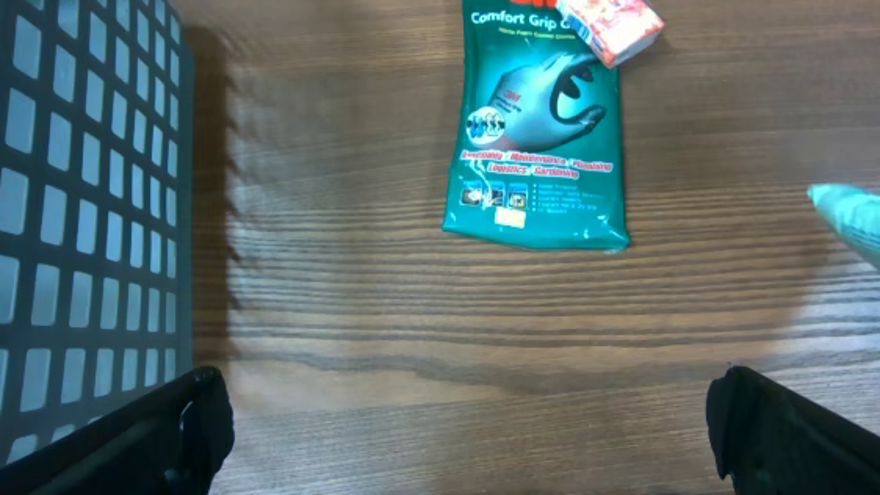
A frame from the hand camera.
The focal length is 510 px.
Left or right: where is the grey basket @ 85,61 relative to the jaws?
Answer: Left, judging by the image.
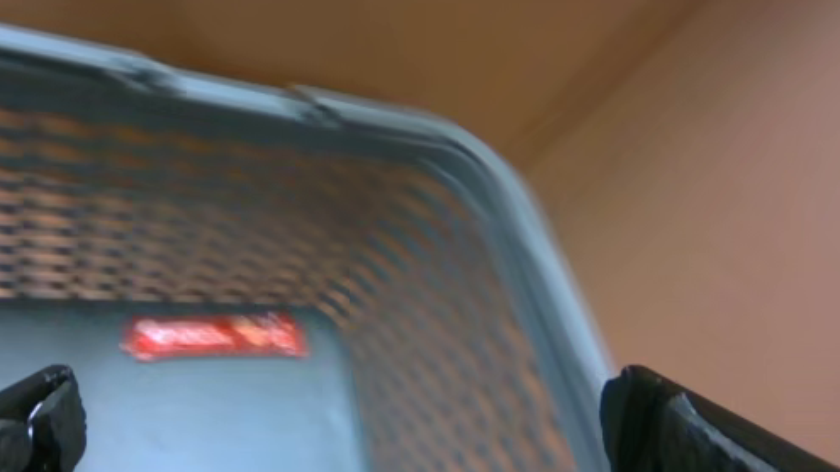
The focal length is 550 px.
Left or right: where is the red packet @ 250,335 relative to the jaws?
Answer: Left, judging by the image.
